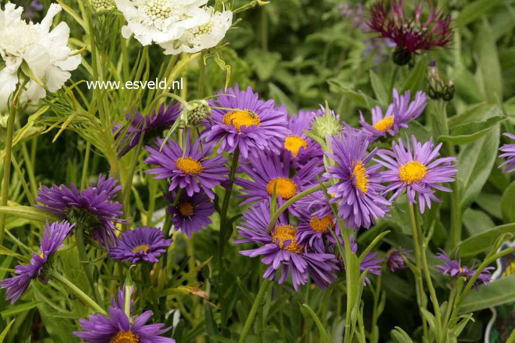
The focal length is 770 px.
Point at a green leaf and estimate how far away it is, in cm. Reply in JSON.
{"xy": [477, 165], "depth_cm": 49.8}
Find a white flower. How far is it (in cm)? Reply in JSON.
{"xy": [202, 34], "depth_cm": 35.6}
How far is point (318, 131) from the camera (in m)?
0.346
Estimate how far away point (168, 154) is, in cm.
37.5
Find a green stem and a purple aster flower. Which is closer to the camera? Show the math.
Green stem: at (419, 268), depth: about 39.0 cm
Purple aster flower: at (284, 249), depth: about 34.8 cm
Comparison: 34.8 < 39.0
Closer: purple aster flower
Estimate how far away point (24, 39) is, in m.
0.323
